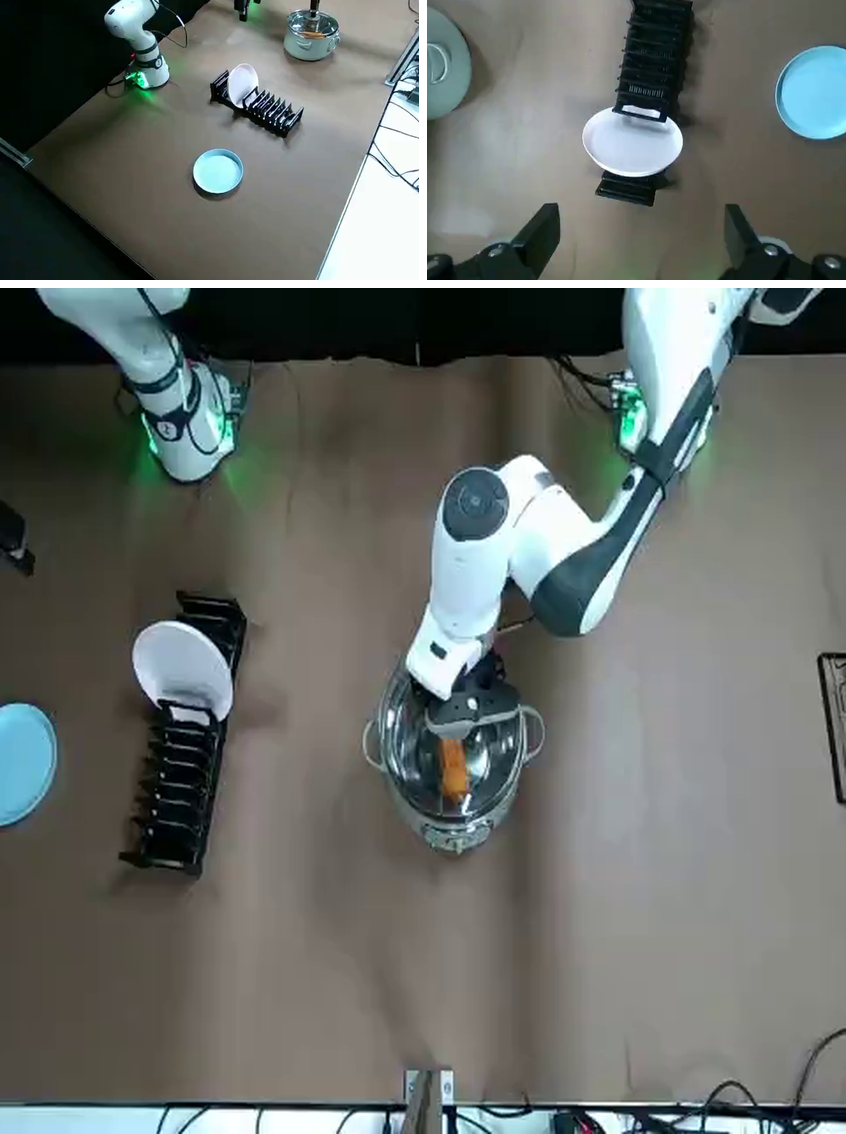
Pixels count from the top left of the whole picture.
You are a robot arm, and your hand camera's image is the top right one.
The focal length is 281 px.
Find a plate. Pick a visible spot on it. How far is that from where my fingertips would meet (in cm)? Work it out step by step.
Where the fingertips would meet: pixel (644, 206), depth ≈ 15.6 cm
Plate: pixel (825, 92), depth ≈ 56.7 cm
Forward = object depth - fingertip depth = 56.7 - 15.6 = 41.1 cm
Right of the fingertips ≈ 34.8 cm
Down from the fingertips ≈ -8.7 cm
Total distance = sqrt(forward^2 + right^2 + down^2) = sqrt(41.1^2 + 34.8^2 + (-8.7)^2) = 54.6 cm
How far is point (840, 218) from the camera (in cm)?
60.9
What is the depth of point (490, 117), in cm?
64.5
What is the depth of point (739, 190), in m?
0.619
